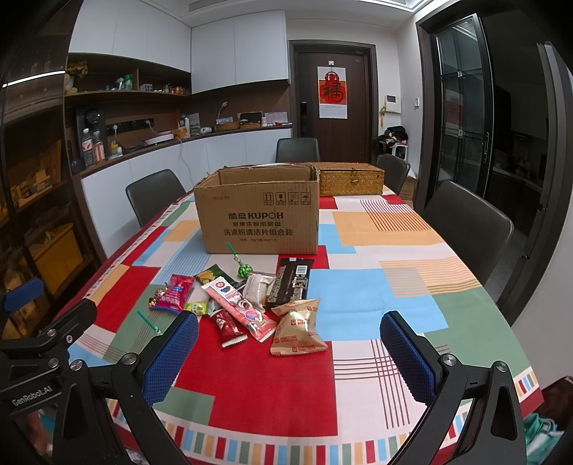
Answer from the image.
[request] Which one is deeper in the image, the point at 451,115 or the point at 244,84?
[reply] The point at 244,84.
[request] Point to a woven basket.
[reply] 348,182
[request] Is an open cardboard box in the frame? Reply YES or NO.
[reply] YES.
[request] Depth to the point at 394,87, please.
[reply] 1.81 m.
